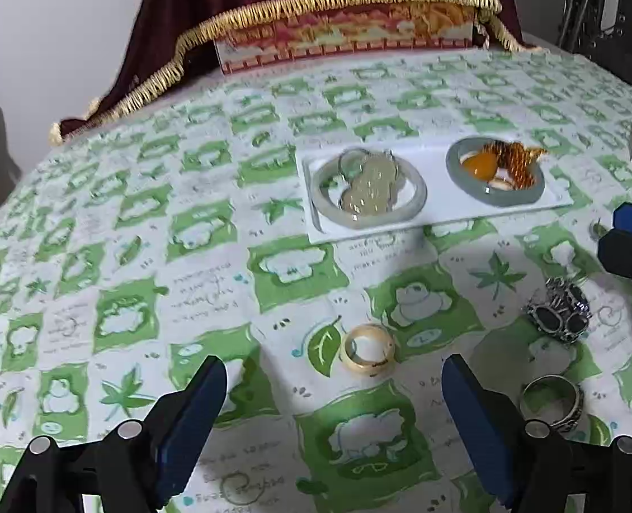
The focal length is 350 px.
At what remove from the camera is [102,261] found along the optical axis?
0.193 m

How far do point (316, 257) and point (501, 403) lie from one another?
0.384 feet

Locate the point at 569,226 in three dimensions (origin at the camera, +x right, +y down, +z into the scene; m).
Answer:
(0.157, -0.021, 0.172)

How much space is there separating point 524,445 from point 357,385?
2.95 inches

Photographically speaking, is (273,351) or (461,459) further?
(273,351)

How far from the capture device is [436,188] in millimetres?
205

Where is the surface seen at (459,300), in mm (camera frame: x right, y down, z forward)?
(67, 20, 150)

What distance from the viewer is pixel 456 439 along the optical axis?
0.353ft

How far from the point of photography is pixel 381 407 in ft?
0.395

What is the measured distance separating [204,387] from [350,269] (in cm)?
9.7

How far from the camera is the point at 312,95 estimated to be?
317mm

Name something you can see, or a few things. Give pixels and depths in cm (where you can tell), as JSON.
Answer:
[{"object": "silver band ring", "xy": [555, 402]}, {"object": "white tray", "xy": [552, 195], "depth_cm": 19.0}, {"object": "green-and-white tablecloth", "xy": [111, 254], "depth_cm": 19.6}]

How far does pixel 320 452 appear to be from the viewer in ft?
0.362

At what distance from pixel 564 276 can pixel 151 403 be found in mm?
213

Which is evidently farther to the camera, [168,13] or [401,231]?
[168,13]

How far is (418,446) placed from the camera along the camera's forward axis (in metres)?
0.108

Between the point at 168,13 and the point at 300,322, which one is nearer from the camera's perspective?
the point at 300,322

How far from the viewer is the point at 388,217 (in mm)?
185
